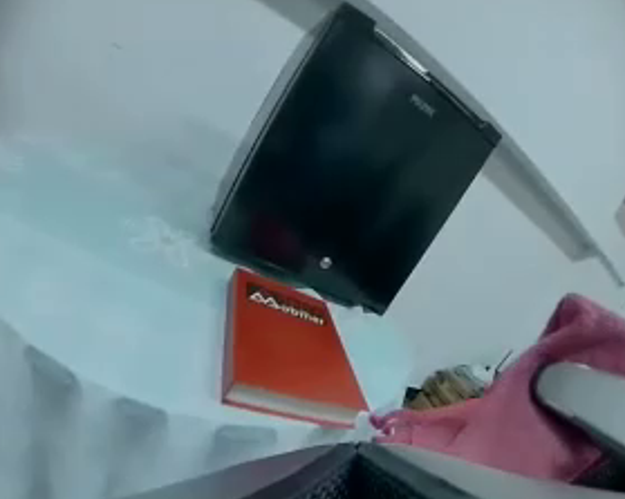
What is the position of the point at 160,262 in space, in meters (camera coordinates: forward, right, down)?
(0.490, -0.227, 0.018)

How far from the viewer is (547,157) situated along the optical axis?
1262 millimetres

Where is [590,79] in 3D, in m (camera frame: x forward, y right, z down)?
(1.139, 1.215, -0.801)

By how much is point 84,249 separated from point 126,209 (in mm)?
179

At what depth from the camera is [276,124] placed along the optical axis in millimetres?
522

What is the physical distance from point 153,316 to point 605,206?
2162 millimetres

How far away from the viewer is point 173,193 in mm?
766

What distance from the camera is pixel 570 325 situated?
0.125 meters

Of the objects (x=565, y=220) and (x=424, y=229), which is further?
(x=565, y=220)

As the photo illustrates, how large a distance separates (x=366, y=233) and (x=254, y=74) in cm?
72.8

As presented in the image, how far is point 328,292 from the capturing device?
668 millimetres

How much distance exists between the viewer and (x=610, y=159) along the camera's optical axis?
1354 mm

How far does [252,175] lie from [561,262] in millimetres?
2047

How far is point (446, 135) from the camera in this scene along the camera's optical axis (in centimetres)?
57.7

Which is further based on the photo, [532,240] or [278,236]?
[532,240]

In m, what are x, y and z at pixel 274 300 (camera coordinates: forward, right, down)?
(0.495, -0.057, 0.076)

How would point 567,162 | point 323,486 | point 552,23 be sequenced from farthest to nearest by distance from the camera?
point 567,162 → point 552,23 → point 323,486

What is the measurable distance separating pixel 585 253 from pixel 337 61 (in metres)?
2.172

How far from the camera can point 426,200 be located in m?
0.628

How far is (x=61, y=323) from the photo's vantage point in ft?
0.994

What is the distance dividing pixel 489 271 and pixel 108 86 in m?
1.844

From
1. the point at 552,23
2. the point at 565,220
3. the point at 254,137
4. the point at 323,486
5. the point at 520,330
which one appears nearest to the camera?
the point at 323,486
